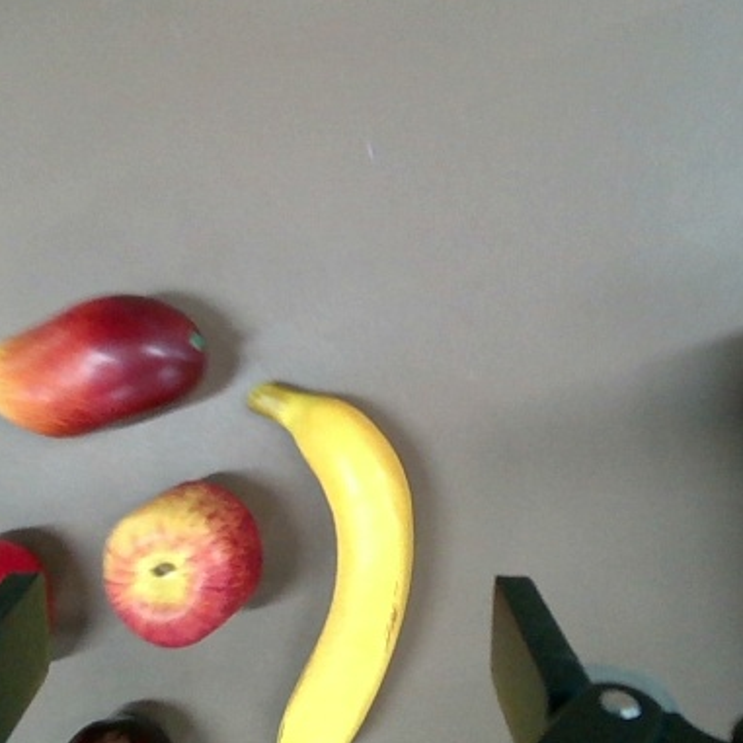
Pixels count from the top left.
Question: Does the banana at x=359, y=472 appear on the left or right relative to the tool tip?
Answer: right

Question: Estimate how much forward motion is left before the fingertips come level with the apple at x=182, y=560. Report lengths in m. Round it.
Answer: 0.17

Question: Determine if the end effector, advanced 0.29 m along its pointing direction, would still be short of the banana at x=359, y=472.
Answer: no

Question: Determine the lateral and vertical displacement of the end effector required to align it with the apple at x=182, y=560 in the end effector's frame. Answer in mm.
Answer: 50 to the left, 56 down

